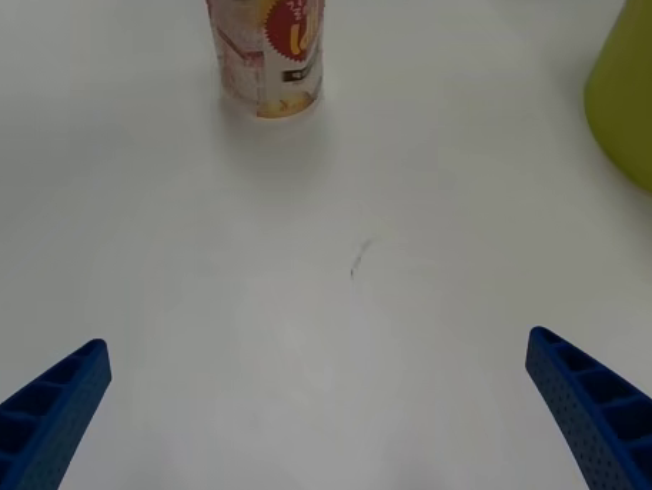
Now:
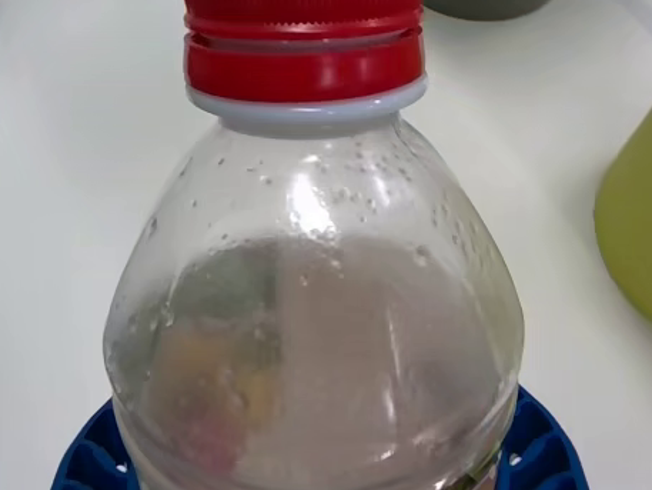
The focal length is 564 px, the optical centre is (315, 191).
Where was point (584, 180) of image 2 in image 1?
[579, 63]
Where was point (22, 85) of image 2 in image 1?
out of view
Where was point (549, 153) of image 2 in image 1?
[551, 39]
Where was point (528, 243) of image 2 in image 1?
[522, 102]
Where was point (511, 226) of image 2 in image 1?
[508, 87]
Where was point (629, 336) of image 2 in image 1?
[605, 181]
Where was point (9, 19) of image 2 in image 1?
out of view
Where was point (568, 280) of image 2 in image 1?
[554, 133]
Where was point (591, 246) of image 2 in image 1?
[579, 111]
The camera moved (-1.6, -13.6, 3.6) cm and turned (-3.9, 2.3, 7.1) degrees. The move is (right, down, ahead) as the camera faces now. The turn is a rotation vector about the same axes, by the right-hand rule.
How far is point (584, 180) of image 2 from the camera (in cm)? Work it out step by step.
Same point in image 1: (579, 63)
Lens distortion: small
With the camera's turn undone = (579, 63) rotated by (3.9, -2.3, -7.1) degrees = (537, -6)
Shift in y = -6 - 180 = -186 px
Pixels from centre = -6 - 191 = -197 px
Depth = (focal length · move down - pixels from centre · move ahead) / shift = (564 · (-13.6) - (-197) · 3.6) / (-186) = (-7670.4 - (-709.2)) / (-186) = -6961.2 / (-186) = 37.4 cm
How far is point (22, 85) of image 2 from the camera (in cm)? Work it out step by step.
Same point in image 1: out of view, so can't triangulate
Depth by eye ≈ 39.1 cm
